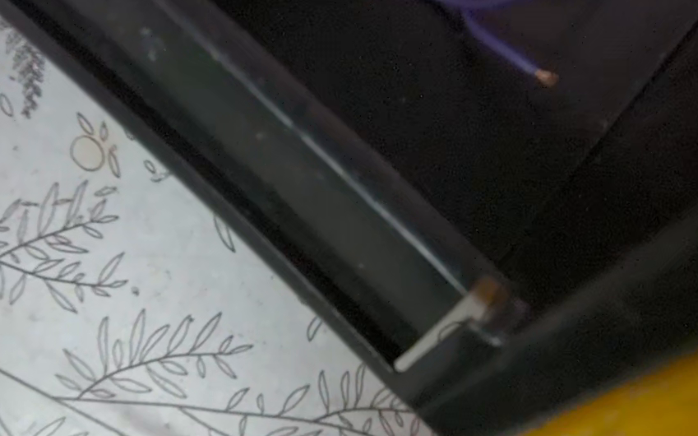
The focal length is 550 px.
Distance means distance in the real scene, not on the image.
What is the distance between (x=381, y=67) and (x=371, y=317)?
2.20 inches

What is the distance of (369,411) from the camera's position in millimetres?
109

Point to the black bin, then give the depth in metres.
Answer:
[233, 121], 0.076 metres

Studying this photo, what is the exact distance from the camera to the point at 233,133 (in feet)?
0.253

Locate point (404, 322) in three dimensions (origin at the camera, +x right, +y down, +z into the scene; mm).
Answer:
(7, 13, 72)

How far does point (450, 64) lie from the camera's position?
4.46 inches

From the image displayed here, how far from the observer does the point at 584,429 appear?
0.194 feet

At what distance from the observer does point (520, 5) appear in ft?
0.370

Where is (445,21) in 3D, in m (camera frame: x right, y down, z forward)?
(0.019, -0.035, 0.114)

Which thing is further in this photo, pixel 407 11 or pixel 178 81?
pixel 407 11

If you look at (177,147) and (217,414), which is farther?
(217,414)

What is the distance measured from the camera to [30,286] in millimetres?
120

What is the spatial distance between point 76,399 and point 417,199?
9.3cm

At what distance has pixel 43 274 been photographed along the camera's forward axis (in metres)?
0.120

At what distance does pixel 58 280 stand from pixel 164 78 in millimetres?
63

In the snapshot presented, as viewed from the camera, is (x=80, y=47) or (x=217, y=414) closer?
(x=80, y=47)

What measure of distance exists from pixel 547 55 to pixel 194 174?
7.1cm

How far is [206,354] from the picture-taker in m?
0.114
